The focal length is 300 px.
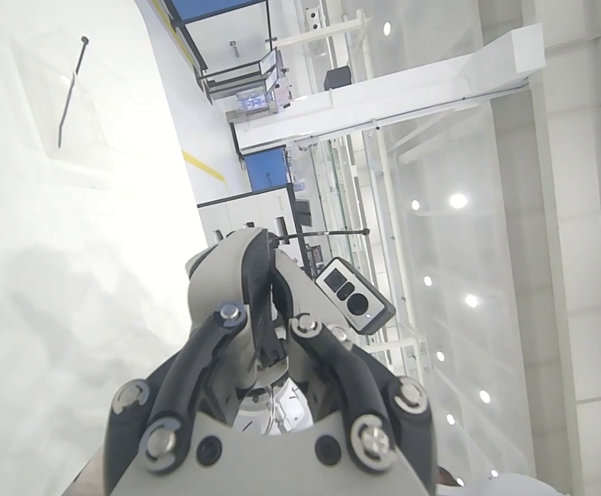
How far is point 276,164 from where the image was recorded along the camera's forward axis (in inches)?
189.41

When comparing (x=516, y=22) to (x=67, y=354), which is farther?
(x=516, y=22)

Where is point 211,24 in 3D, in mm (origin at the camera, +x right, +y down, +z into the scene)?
(-845, -2110, 2589)

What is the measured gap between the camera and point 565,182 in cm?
245.1

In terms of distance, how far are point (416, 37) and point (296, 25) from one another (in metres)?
1.69

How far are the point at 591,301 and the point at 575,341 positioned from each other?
1.220 ft

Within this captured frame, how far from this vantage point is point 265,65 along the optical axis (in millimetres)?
3311

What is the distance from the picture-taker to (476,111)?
315.0cm

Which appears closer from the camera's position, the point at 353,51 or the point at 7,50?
the point at 7,50

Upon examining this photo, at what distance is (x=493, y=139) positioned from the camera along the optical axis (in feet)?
9.91

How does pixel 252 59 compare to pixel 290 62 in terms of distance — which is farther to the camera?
pixel 290 62

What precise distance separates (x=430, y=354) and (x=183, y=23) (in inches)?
208.16

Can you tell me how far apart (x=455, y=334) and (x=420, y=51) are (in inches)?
142.29

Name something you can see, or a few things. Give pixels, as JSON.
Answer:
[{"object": "strap", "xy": [323, 232]}]

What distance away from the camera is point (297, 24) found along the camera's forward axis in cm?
407.7

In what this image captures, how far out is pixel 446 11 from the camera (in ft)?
10.05

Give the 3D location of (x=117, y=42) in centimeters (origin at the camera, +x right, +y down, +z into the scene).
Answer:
(-25.8, -28.9, 36.9)

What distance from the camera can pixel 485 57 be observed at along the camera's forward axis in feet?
8.59
